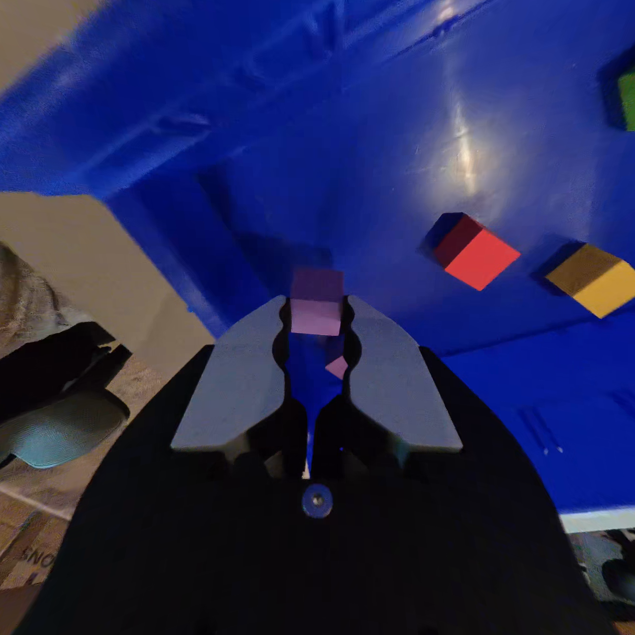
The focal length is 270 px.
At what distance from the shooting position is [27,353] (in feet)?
1.432

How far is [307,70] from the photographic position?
0.084 m

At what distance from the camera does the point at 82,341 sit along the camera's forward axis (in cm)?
52.1

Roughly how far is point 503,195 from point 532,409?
0.124 metres

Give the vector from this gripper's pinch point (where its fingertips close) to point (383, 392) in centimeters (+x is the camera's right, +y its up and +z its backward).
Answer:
(1.9, -3.0, 6.8)

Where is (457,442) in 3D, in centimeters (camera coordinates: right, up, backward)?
(3.4, -3.0, -6.4)

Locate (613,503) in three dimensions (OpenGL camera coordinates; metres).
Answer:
(0.133, -0.084, -0.120)

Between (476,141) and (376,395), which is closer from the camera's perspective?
(376,395)

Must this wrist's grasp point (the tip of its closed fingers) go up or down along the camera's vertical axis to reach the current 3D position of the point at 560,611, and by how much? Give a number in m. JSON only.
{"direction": "down", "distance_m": 0.051}

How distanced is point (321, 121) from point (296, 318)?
0.097 metres

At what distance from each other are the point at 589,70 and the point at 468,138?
4.9cm

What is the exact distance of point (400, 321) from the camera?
0.192m

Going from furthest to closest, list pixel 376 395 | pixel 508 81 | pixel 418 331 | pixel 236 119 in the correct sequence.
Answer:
pixel 418 331, pixel 508 81, pixel 236 119, pixel 376 395

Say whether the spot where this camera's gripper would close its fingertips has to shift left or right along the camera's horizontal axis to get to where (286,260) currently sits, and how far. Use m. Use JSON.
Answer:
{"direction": "left", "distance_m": 0.020}

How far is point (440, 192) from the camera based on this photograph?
14.3cm

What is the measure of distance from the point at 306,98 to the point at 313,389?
0.612 feet

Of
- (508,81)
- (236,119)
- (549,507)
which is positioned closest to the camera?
(549,507)

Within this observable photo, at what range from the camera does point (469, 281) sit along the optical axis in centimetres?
14.2

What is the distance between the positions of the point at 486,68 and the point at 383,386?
0.143 metres

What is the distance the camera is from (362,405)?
72 mm

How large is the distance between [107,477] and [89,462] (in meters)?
2.722

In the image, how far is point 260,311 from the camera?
0.113 meters

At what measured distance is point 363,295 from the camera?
0.595ft

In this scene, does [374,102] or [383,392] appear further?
[374,102]

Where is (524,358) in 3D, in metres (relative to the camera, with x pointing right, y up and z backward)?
(0.140, -0.028, -0.180)

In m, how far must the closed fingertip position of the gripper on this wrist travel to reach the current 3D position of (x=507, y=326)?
0.142

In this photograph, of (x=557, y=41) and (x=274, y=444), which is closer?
(x=274, y=444)
